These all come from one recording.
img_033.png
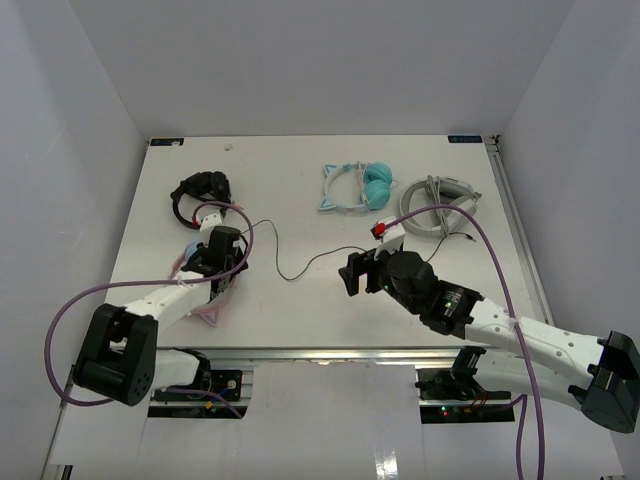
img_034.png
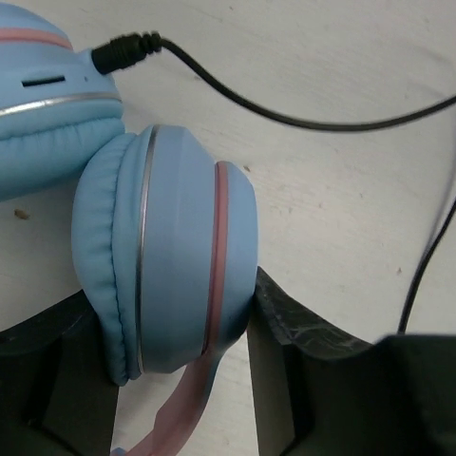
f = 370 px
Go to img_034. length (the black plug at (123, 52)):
2.1 centimeters
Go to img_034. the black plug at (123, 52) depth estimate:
10.7 centimeters
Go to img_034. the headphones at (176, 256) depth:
10.0 centimeters
